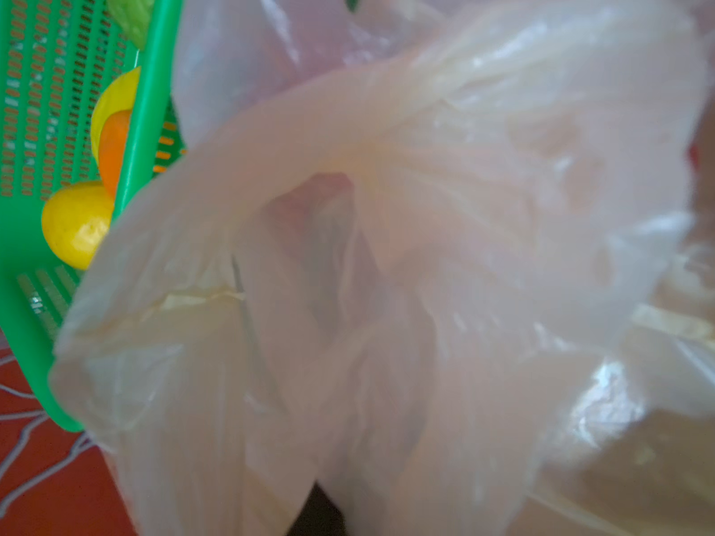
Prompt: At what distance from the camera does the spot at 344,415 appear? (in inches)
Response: 3.1

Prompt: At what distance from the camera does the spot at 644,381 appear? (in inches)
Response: 4.8

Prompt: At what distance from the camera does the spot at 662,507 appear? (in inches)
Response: 4.8

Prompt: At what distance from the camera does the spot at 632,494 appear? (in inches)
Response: 5.0

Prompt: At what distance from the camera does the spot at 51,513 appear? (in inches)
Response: 16.7

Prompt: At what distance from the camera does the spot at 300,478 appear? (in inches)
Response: 3.4

